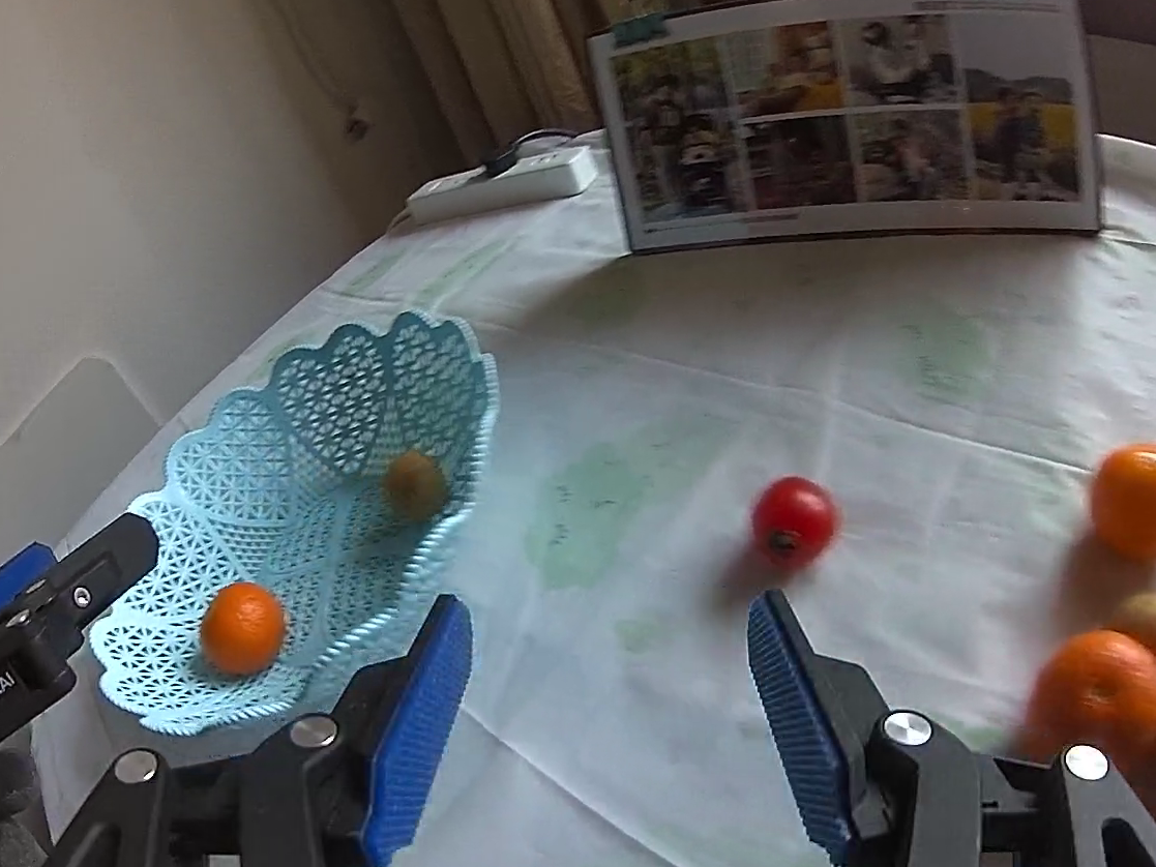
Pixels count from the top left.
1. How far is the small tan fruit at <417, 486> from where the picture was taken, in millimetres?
256
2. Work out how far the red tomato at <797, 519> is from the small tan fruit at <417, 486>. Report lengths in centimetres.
15.4
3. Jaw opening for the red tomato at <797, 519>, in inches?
1.0
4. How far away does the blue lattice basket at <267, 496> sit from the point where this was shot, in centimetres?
29.9
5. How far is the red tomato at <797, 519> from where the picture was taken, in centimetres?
18.5
